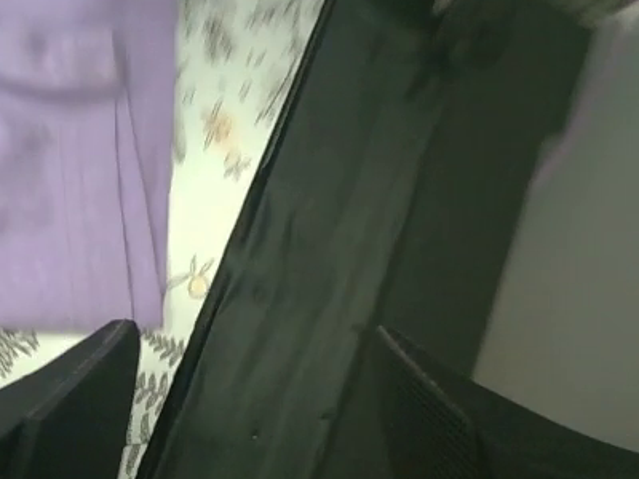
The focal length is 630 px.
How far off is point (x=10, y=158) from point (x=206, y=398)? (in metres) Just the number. 0.116
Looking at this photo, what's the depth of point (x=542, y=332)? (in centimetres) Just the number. 29.7
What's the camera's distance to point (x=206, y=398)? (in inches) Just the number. 9.4
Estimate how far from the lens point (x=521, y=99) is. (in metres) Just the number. 0.305
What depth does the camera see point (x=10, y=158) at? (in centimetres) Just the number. 21.9
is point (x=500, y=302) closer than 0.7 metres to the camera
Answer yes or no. Yes.
